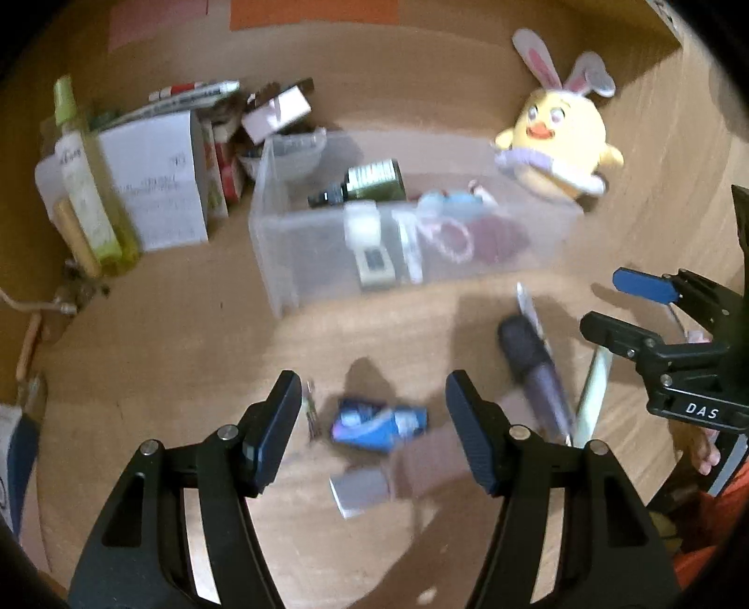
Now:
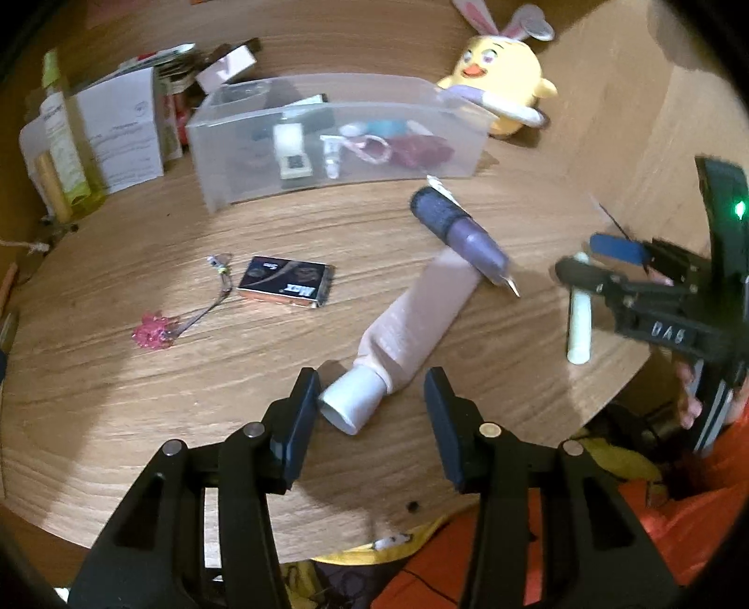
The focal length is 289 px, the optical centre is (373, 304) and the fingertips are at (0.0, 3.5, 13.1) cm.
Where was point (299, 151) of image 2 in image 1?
[377, 244]
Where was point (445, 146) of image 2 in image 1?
[524, 232]
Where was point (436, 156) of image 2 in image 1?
[514, 245]
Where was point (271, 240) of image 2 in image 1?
[354, 365]
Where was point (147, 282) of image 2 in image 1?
[208, 402]
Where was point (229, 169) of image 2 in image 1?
[297, 264]
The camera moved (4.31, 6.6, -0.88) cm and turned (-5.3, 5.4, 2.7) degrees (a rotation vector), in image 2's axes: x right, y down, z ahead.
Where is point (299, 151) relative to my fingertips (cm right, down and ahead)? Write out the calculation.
Match in image 1: (377, 244)
Lens distortion: too large to triangulate
Estimated depth ≈ 18.9 cm
Right of the camera ≈ -5.6 cm
Down from the camera ≈ -11.5 cm
From the fingertips = (right, down, depth) - fingertips = (-5.6, -11.5, 18.9) - (0.0, 3.5, 13.1) = (-5.6, -15.0, 5.8) cm
Between the fingers? no
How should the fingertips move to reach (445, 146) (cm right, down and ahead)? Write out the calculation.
Match in image 1: (524, 232)
Lens distortion: too large to triangulate
Estimated depth ≈ 22.5 cm
Right of the camera ≈ 6.5 cm
Down from the camera ≈ -14.2 cm
From the fingertips = (right, down, depth) - fingertips = (6.5, -14.2, 22.5) - (0.0, 3.5, 13.1) = (6.5, -17.7, 9.4) cm
Between the fingers? no
